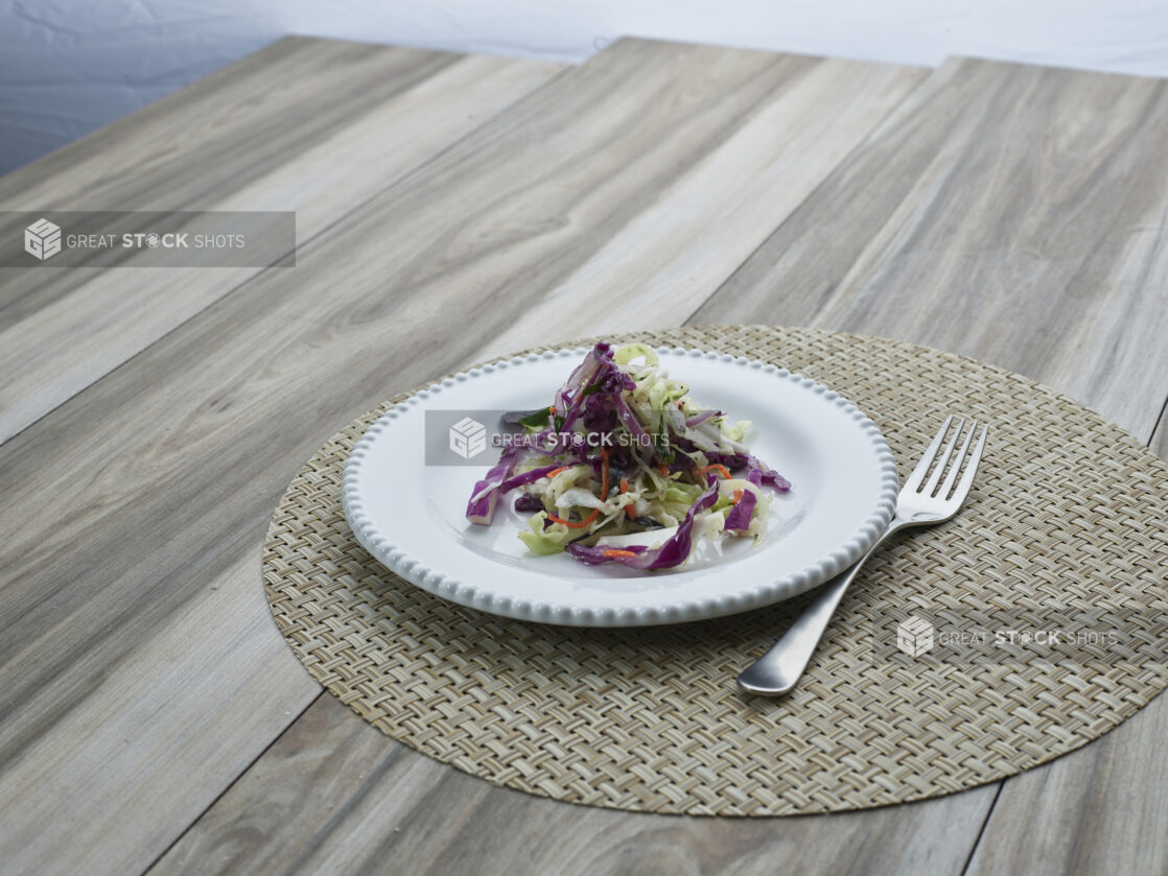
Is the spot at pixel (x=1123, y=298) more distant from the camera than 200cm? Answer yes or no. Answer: no
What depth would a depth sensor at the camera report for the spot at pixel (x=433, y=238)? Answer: 119.3cm
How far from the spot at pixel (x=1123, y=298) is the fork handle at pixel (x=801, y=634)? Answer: 40.3cm
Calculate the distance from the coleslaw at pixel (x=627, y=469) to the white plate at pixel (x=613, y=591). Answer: 7.3cm
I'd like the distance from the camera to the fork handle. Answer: 75.2cm
